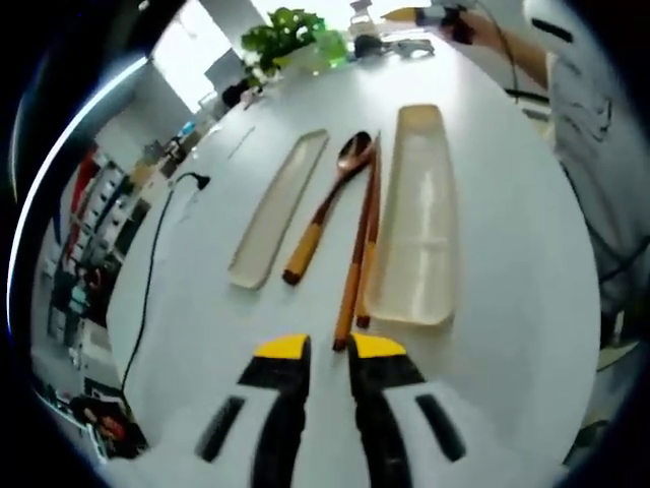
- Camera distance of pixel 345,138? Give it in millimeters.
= 258
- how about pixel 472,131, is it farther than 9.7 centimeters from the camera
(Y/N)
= Y
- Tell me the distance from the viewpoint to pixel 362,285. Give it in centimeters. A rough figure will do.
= 14
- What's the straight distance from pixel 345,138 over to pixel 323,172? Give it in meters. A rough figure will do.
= 0.07
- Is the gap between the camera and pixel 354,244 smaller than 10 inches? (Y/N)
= Y
